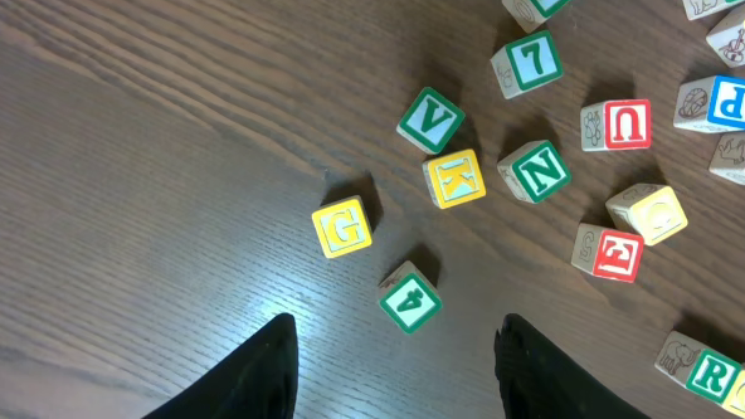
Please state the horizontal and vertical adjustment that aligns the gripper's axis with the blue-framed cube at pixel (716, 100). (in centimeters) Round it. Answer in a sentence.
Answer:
Correction is 20 cm right and 1 cm up.
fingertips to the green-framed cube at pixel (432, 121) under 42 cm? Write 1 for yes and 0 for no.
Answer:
1
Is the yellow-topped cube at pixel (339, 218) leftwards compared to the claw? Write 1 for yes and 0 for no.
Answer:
1
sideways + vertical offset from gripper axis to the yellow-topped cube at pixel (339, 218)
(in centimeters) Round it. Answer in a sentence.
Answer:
It's 3 cm left and 5 cm down in the gripper's frame.
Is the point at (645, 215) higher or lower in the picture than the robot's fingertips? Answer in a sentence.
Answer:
The point at (645, 215) is higher in the picture.
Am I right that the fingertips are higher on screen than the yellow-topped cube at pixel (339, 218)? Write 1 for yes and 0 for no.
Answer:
0.
